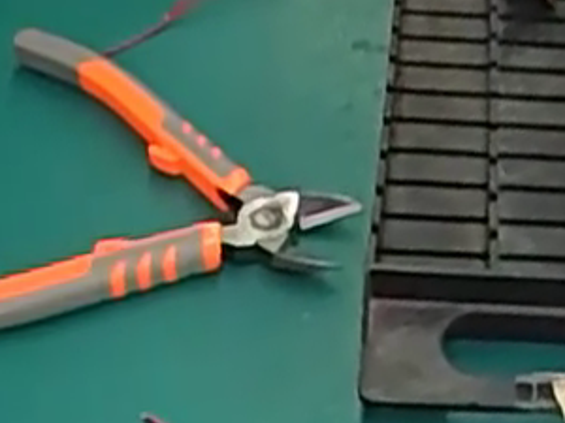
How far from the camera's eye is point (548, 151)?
41.8 cm

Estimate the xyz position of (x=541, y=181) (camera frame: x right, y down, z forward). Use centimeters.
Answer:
(8.6, -1.0, 41.1)

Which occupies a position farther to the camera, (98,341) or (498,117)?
(498,117)

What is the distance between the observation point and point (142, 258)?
0.390 m

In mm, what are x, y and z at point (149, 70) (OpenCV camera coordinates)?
(-49, -53, 470)

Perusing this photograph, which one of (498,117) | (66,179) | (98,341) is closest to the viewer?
(98,341)

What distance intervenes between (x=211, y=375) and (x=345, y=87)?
124mm

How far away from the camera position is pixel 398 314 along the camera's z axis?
0.362 metres

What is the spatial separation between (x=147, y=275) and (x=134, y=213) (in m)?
0.056

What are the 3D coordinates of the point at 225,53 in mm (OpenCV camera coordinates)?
(-21, -58, 460)

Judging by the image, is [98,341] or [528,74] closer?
[98,341]

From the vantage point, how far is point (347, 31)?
0.454m

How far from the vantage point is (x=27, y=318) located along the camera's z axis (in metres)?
0.386

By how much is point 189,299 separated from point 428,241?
0.077 meters

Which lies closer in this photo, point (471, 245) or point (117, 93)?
point (471, 245)

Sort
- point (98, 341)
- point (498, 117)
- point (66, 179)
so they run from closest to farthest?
point (98, 341), point (498, 117), point (66, 179)

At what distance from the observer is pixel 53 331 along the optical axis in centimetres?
38.6

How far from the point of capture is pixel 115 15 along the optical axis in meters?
0.555

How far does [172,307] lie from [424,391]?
90 millimetres

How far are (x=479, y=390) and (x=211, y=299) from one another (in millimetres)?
94

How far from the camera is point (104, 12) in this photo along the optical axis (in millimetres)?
553

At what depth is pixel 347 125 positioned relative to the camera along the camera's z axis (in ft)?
1.454

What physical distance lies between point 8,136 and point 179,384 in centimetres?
15.2
